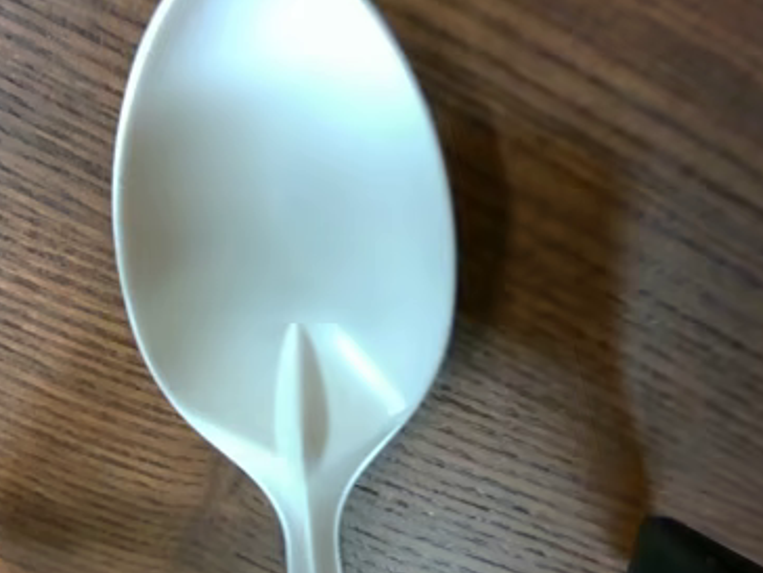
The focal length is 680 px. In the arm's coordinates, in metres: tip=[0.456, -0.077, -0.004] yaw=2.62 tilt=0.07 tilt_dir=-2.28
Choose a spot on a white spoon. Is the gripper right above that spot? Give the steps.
White spoon: at (284, 213)
Going straight down, the gripper lands at: (296, 545)
Error right in the picture ≈ -0.001 m
Error up in the picture ≈ 0.048 m
Picture right, in the arm's axes = (cos(yaw), sin(yaw)) = (cos(2.62), sin(2.62)) = (-0.867, 0.498)
Picture up, in the arm's axes = (-sin(yaw), cos(yaw)) = (-0.498, -0.867)
Move = error right * picture right + error up * picture up = -0.001 * (-0.867, 0.498) + 0.048 * (-0.498, -0.867) = (-0.023, -0.042) m
Goal = tip + move = (0.456, -0.077) + (-0.023, -0.042) = (0.433, -0.119) m
Distance to move = sqrt((-0.023)^2 + (-0.042)^2) = 0.048 m
Lined up (within 0.02 m)? 0.048 >= 0.02, so no
